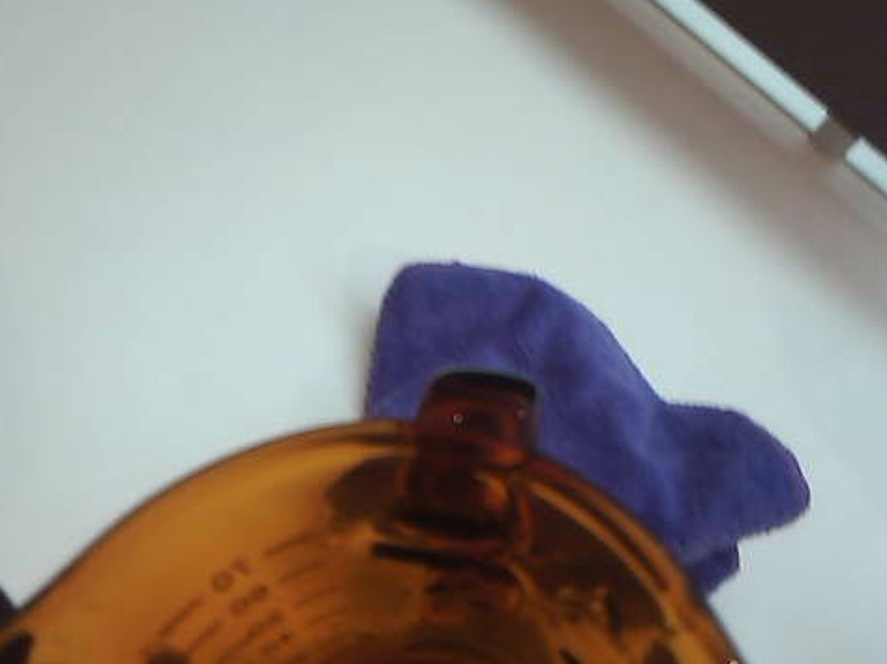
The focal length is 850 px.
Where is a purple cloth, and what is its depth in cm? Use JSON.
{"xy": [702, 473], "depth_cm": 27.4}
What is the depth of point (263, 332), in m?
0.295
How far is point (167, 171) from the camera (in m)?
0.316
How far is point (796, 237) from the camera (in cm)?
44.9
